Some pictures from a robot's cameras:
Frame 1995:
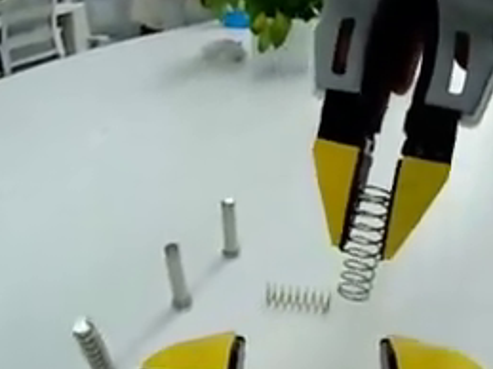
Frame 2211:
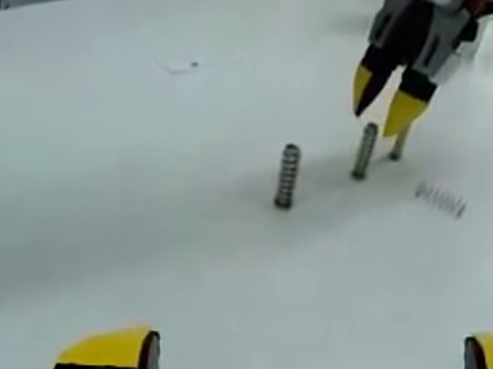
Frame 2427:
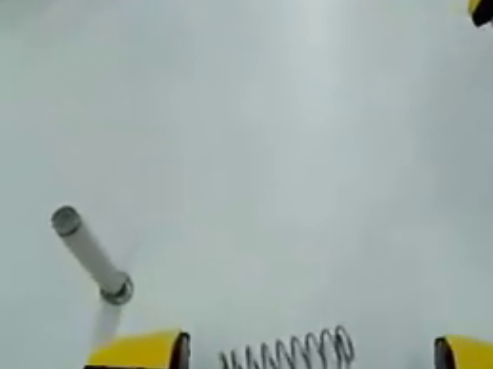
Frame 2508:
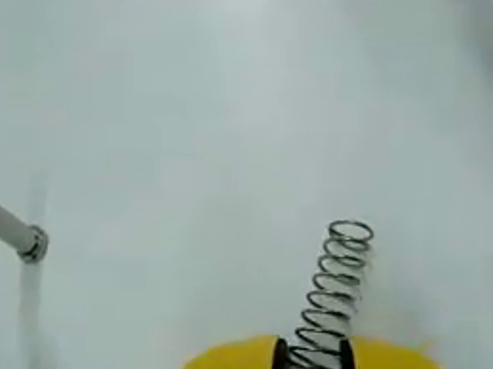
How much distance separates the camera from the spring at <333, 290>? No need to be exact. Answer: 0.13 metres
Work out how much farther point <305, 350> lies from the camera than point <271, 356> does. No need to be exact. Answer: 0.02 metres
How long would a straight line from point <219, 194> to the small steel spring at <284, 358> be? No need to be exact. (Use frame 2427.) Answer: 0.09 metres
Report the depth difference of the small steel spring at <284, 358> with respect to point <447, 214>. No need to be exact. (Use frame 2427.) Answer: -0.04 metres
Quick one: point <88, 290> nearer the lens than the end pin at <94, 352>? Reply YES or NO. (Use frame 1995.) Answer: NO
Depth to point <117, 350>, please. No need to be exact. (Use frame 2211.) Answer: 0.10 metres
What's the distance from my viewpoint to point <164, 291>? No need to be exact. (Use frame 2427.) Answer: 0.18 metres
